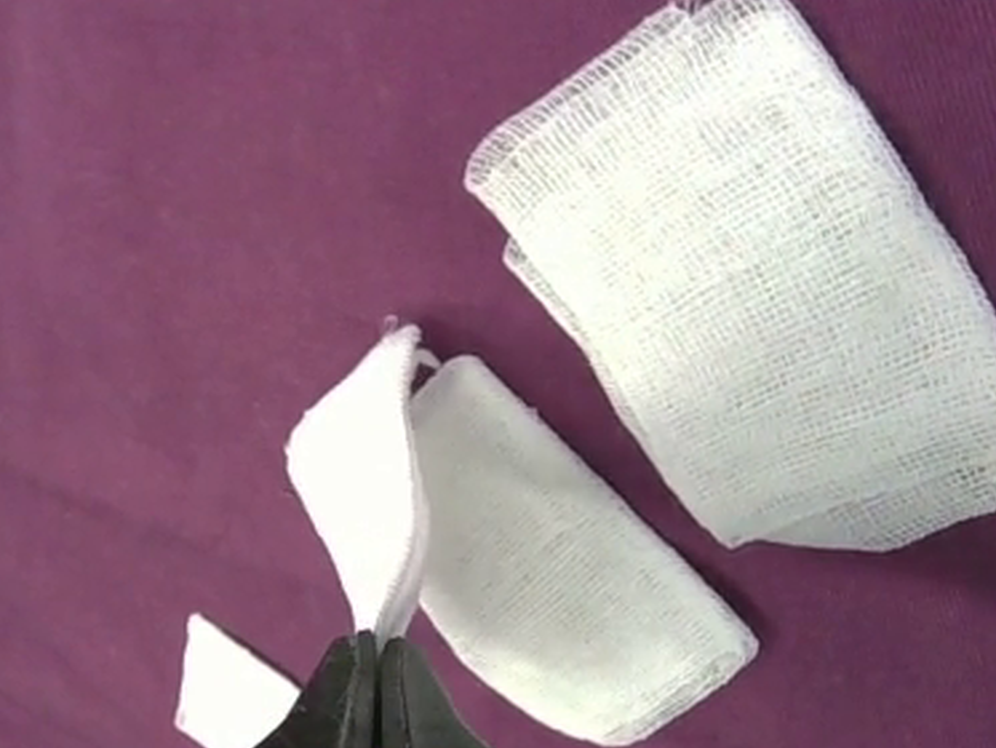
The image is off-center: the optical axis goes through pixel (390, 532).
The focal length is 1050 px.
how far is the small white gauze square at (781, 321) from the camera along each axis (x right, y down, z forward)? give three numbers in cm. (4.9, -2.6, 13.1)
